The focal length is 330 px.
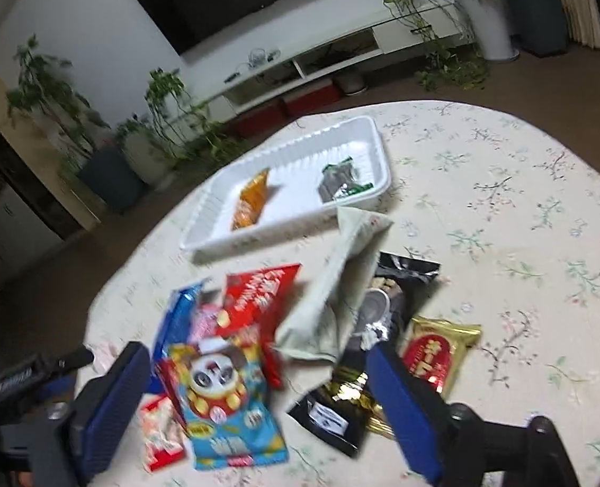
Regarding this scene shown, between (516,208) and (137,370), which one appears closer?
(137,370)

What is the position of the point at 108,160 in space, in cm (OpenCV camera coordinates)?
(-140.7, -64.7, 207.1)

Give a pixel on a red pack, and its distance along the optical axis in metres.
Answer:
(256,299), 0.259 metres

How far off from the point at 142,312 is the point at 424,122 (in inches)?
18.65

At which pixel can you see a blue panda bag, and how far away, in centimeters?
[226, 399], 20.3 centimeters

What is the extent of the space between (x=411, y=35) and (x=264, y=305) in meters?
1.81

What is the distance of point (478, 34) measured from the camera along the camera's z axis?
1384 mm

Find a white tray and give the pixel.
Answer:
(202, 239)

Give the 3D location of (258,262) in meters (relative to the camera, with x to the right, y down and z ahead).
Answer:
(-0.047, 0.021, 0.363)

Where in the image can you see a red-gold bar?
(439, 355)

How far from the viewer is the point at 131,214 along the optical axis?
91.16 inches

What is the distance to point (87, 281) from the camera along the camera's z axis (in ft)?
6.07

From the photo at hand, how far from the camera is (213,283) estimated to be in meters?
0.37

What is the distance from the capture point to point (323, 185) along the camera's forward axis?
0.38 metres

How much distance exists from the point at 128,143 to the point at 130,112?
33.0cm

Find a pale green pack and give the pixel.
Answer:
(340,289)

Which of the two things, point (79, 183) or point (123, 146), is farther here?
point (79, 183)

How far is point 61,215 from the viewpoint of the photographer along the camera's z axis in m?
2.64

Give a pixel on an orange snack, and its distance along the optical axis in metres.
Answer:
(250, 204), 0.420 metres

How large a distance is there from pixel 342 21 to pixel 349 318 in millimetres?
2136

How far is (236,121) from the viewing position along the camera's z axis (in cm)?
207.2

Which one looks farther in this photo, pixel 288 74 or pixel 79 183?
pixel 79 183

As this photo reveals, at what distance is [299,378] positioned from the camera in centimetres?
23.6
